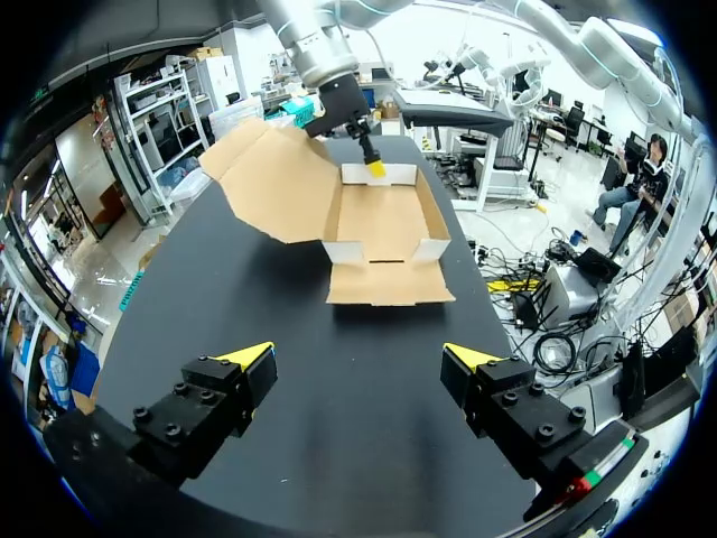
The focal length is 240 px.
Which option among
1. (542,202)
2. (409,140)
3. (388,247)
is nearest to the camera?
(388,247)

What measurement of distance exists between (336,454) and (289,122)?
1.529 meters

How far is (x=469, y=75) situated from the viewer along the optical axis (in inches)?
115.92

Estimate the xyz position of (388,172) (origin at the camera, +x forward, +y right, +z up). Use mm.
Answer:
(405, 50, 165)

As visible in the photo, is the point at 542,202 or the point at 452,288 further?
the point at 542,202

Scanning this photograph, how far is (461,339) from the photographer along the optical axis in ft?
0.784

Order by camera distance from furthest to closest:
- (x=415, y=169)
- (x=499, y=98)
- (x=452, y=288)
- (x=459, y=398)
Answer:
(x=499, y=98)
(x=415, y=169)
(x=452, y=288)
(x=459, y=398)

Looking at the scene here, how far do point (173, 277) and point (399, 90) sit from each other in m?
2.271

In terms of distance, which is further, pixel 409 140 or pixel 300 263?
pixel 409 140

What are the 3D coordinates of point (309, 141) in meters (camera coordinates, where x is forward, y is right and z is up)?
(0.351, -0.085, 0.203)

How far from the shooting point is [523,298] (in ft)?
3.112

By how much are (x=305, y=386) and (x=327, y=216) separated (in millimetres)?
213

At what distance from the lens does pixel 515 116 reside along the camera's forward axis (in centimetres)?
125.1

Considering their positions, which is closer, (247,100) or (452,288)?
(452,288)

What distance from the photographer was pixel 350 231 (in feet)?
1.112

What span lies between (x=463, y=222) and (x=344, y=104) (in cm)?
145.8

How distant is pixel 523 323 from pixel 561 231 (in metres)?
1.203

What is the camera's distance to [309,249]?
0.362 metres

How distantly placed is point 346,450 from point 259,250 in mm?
323

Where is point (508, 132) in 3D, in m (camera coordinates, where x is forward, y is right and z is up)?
(1.376, 1.152, 1.021)

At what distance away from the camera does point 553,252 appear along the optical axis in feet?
4.024

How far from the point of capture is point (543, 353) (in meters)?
0.748

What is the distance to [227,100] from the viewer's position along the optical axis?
2.574 metres
